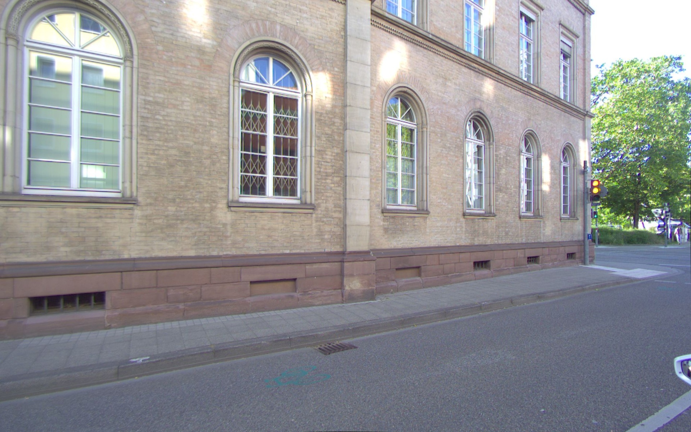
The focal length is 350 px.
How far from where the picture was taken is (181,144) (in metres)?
5.62

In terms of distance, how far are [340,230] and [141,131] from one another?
12.1 ft

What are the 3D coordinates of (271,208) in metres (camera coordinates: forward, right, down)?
(6.27, -1.35, -0.17)

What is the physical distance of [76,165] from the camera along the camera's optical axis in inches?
212

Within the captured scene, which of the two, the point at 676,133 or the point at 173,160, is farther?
the point at 676,133

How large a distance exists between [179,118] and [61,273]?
8.76ft

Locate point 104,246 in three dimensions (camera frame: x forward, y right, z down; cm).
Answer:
(512, -353, 38)

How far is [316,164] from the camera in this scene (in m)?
6.73

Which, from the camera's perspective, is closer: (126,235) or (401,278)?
(126,235)

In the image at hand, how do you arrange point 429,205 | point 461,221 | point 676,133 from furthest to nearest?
point 676,133 → point 461,221 → point 429,205

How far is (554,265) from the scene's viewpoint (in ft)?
39.9

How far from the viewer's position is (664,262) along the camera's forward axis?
1459cm

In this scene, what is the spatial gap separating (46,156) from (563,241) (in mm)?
15073

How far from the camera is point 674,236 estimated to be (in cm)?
3323

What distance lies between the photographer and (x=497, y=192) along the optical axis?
35.5 feet

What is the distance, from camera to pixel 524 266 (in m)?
11.5

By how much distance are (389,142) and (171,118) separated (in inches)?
193

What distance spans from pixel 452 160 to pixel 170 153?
6828mm

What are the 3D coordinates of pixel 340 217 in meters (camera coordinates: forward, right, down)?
(6.93, -0.15, -0.01)

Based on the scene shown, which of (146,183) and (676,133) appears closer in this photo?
(146,183)

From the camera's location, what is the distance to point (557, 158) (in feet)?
43.7

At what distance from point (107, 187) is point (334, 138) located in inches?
152

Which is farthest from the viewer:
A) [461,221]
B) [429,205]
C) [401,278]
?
[461,221]
